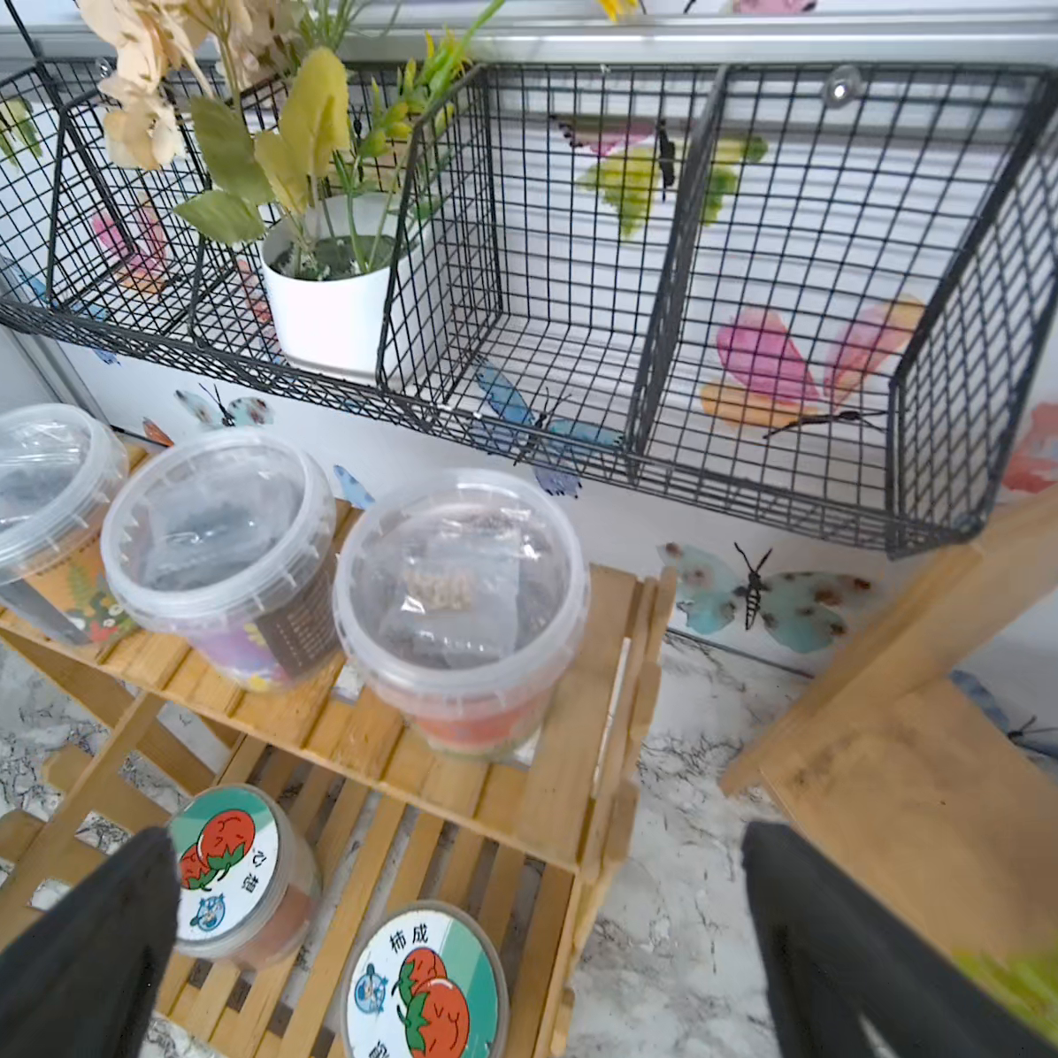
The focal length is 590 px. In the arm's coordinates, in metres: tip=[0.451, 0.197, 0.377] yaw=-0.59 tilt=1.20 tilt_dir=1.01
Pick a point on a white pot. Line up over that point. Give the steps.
White pot: at (327, 315)
Spot straight below the gripper: (494, 1027)
Gap right in the image ~ -0.062 m
Gap up in the image ~ 0.233 m
Image right, in the arm's axes = (cos(yaw), sin(yaw)) = (cos(-0.59), sin(-0.59)) = (0.831, -0.556)
Image up, in the arm's axes = (-sin(yaw), cos(yaw)) = (0.556, 0.831)
Move = gap right * image right + gap up * image up = -0.062 * (0.831, -0.556) + 0.233 * (0.556, 0.831) = (0.078, 0.228) m
Target = tip + move = (0.451, 0.197) + (0.078, 0.228) = (0.529, 0.425) m
Length of the move = sqrt(0.078**2 + 0.228**2) = 0.241 m
Lined up already (within 0.02 m)? 0.241 >= 0.02, so no
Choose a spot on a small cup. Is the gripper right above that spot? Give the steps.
Small cup: at (9, 499)
Spot straight below the gripper: (494, 1027)
Gap right in the image ~ -0.155 m
Gap up in the image ~ 0.116 m
Image right, in the arm's axes = (cos(yaw), sin(yaw)) = (cos(-0.59), sin(-0.59)) = (0.831, -0.556)
Image up, in the arm's axes = (-sin(yaw), cos(yaw)) = (0.556, 0.831)
Move = gap right * image right + gap up * image up = -0.155 * (0.831, -0.556) + 0.116 * (0.556, 0.831) = (-0.064, 0.183) m
Target = tip + move = (0.451, 0.197) + (-0.064, 0.183) = (0.387, 0.380) m
Length of the move = sqrt((-0.064)**2 + 0.183**2) = 0.194 m
Lined up (within 0.02 m)? 0.194 >= 0.02, so no
